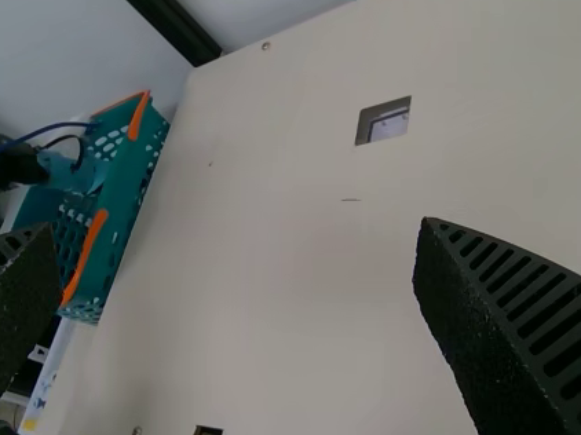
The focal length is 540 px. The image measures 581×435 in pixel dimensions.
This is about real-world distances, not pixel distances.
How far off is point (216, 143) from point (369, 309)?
0.379 meters

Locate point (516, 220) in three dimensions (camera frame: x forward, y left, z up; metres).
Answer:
(0.445, -0.184, -0.003)

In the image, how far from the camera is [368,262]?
0.510m

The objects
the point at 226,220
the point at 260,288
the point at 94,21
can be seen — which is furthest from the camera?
the point at 94,21

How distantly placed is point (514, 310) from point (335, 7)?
78.5cm

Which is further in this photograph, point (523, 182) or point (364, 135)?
point (364, 135)

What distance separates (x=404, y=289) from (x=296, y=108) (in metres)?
0.311

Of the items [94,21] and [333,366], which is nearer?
[333,366]

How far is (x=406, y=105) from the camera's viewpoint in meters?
0.581

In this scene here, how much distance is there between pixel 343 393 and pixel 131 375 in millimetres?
292

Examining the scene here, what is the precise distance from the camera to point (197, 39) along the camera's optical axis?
0.875 metres

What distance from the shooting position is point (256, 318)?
1.829 ft

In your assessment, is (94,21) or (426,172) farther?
(94,21)

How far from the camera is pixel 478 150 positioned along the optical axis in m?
0.500

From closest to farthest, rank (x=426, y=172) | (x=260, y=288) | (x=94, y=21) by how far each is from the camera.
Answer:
(x=426, y=172) < (x=260, y=288) < (x=94, y=21)

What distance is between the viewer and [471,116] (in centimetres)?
52.3

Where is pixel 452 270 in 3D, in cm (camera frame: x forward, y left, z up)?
(10.3, -3.1, -1.0)

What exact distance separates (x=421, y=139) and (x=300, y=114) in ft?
0.611

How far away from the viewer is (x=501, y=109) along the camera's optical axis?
50.7cm

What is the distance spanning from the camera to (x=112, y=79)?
106.4 centimetres

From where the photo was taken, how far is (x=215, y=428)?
1.694 ft

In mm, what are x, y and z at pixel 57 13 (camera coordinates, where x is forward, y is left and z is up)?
(936, 406, 355)

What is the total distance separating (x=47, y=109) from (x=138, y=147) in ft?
1.718
